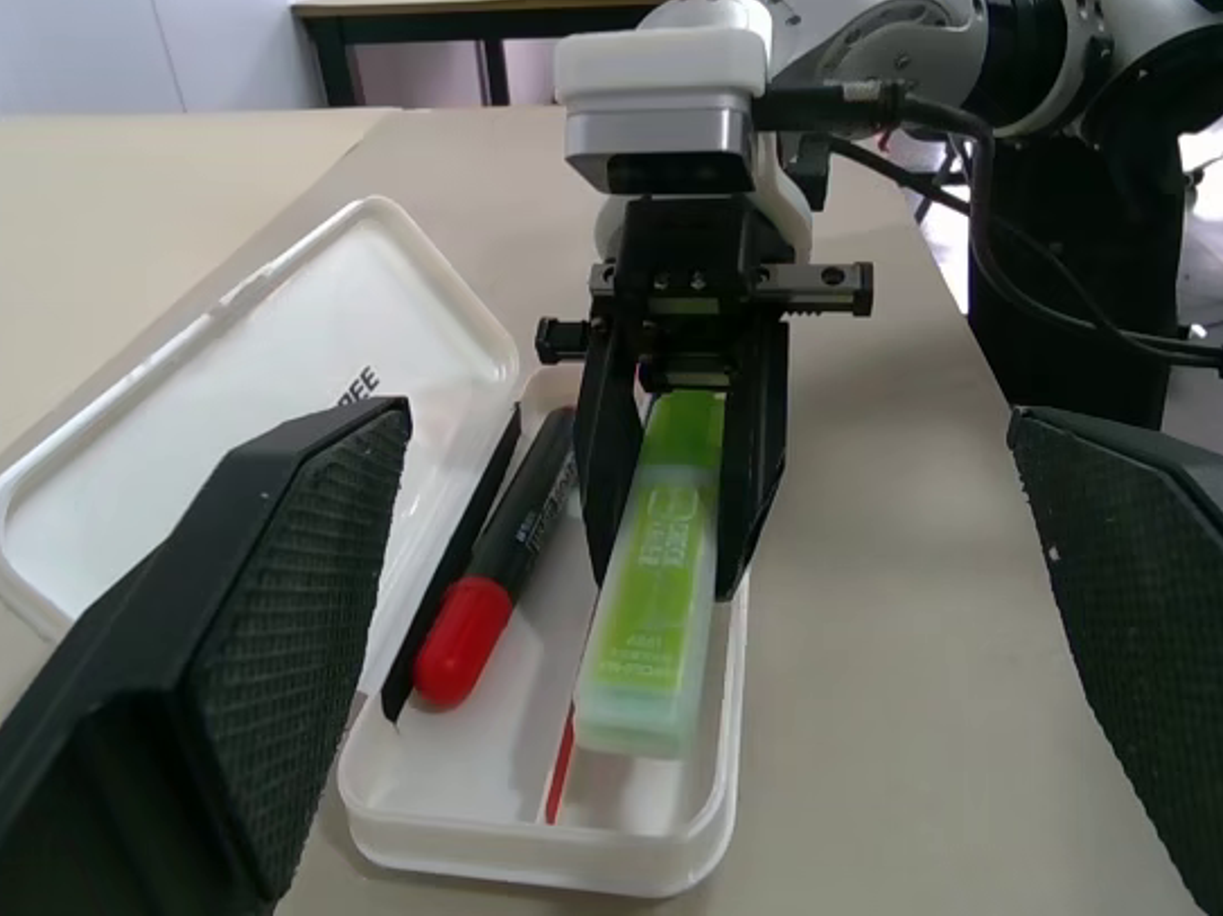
Please tell me the depth of the red marker seen at x=479, y=605 as seen from the camera. Give it in m. No need to be exact. Answer in JSON.
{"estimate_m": 0.25}

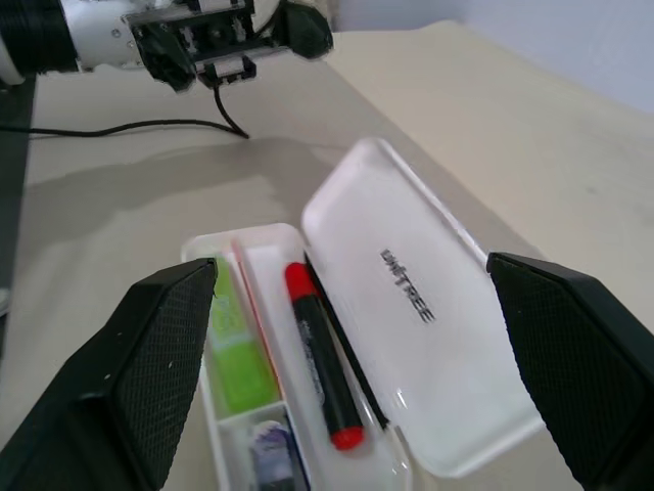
Please tell me the depth of the green marker seen at x=248, y=388 as seen from the camera. Give it in m. No need to be exact. Answer in JSON.
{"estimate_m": 0.23}

